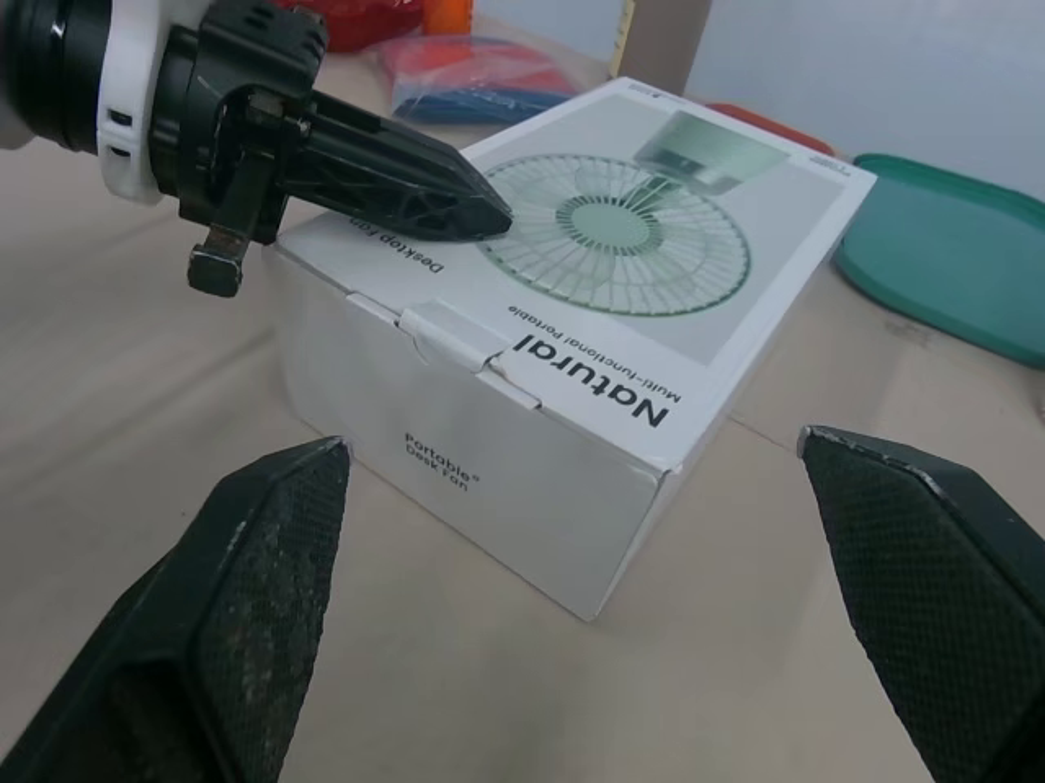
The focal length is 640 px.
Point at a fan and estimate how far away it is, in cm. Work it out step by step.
Location: (622, 237)
Opposite edges: (497, 167), (747, 245)
Span in pixels = √((747 - 497)² + (245 - 167)²) = 262 px
Physical span ≈ 10.5 cm
Depth = focal length · physical span / span in pixels = 640 · 10.5 / 262 = 25.6 cm
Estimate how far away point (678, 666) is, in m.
0.217
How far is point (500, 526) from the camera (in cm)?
22.0
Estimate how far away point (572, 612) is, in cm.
22.5
